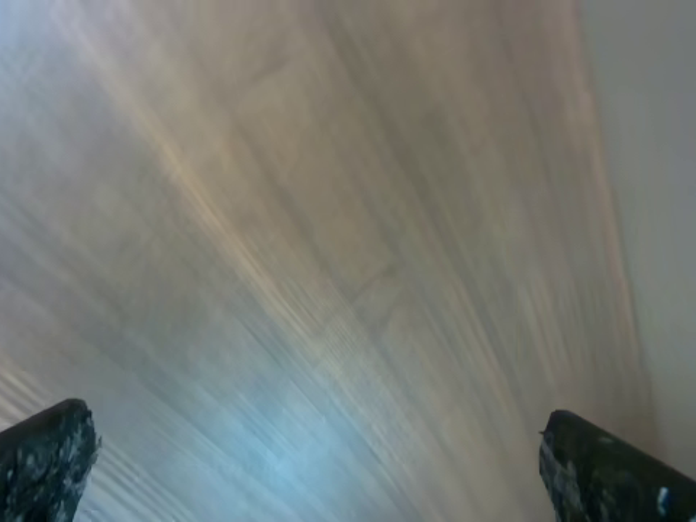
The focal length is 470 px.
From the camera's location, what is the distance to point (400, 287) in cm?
37.3

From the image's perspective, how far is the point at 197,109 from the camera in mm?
254

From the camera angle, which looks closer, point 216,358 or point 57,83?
point 57,83

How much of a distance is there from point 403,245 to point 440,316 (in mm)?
80

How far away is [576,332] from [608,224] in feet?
0.420

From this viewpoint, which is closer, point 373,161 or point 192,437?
point 192,437

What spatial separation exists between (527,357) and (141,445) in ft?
1.261

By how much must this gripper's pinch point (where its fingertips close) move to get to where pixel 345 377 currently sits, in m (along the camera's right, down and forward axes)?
(0.004, 0.055, 0.263)

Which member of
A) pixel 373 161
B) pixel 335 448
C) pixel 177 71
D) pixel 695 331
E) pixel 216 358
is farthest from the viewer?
pixel 695 331

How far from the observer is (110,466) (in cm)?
26.5

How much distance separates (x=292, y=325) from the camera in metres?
0.319

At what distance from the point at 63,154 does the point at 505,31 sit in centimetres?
33.7

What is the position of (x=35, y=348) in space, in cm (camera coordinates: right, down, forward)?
(-15.9, 4.5, 23.0)

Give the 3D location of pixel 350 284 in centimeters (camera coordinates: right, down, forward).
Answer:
(0.1, 1.7, 34.2)

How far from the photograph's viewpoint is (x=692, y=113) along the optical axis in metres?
0.424

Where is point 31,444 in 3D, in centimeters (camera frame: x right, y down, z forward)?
(-5.1, 3.0, 7.2)

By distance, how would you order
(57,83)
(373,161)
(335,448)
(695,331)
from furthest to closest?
(695,331) → (335,448) → (373,161) → (57,83)

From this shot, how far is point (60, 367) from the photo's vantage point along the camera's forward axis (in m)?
0.239

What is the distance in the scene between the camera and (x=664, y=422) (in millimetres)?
761

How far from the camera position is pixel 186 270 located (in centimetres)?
26.8

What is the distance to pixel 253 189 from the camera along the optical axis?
283 millimetres

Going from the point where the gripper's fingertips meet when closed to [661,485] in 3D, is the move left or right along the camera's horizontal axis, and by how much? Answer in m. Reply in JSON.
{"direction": "right", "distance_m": 0.049}

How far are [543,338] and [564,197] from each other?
0.489 feet

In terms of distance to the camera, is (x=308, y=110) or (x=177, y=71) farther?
(x=308, y=110)

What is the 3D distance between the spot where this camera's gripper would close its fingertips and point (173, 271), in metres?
0.196

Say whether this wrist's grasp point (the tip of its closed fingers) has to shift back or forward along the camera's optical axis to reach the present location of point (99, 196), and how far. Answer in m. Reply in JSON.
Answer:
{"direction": "forward", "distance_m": 0.139}

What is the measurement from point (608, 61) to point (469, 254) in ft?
0.745
